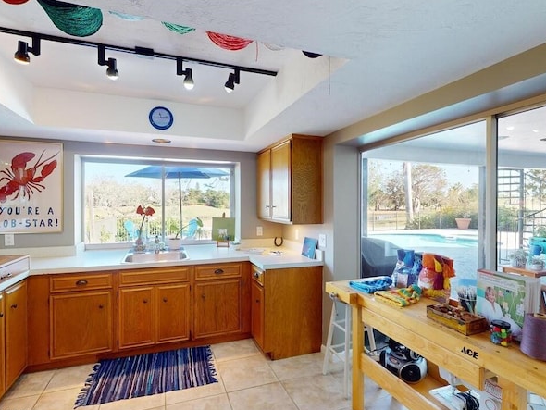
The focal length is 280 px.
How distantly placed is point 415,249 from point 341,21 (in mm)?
1837

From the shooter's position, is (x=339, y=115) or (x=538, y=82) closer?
(x=538, y=82)

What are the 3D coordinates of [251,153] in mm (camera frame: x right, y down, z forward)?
(-278, -651, 3572)

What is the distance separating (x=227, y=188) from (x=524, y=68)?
117 inches

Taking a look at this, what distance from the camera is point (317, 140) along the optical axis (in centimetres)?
283

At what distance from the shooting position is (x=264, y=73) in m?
2.11

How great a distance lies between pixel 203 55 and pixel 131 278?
1.99 meters

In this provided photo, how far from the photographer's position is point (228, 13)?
1039mm

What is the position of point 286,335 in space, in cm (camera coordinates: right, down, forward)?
(12, 123, 268)

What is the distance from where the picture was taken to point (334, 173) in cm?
268

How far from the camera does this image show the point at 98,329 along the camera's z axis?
248cm

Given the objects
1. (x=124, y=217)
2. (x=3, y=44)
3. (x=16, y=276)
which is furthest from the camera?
(x=124, y=217)

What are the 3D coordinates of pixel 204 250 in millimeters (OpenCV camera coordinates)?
(-814, 533, 3315)

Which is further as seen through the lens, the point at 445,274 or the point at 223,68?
the point at 223,68

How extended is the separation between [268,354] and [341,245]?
47.7 inches

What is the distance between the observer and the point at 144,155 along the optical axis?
3163mm

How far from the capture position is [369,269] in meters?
2.74

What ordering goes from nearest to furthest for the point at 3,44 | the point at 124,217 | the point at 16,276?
the point at 3,44
the point at 16,276
the point at 124,217

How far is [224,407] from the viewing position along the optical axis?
6.57ft

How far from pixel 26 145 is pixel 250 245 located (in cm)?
254

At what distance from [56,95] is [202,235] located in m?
2.04

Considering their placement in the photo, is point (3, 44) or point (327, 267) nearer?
point (3, 44)

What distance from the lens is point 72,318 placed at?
7.93ft
